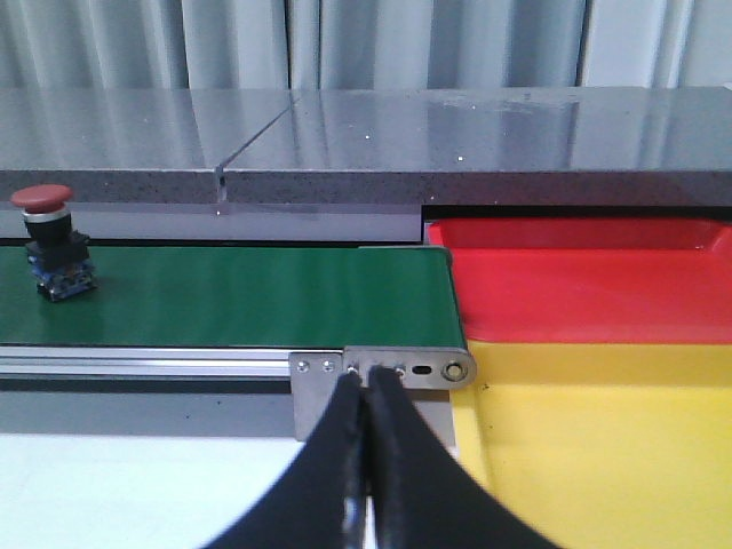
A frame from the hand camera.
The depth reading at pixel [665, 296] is 52.8cm.
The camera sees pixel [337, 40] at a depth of 119.1cm.
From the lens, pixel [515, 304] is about 51.9cm away.
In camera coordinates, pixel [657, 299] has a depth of 52.3cm.
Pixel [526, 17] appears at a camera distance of 118.2cm.
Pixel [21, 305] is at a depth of 39.9cm.
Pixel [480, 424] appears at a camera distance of 37.7cm.
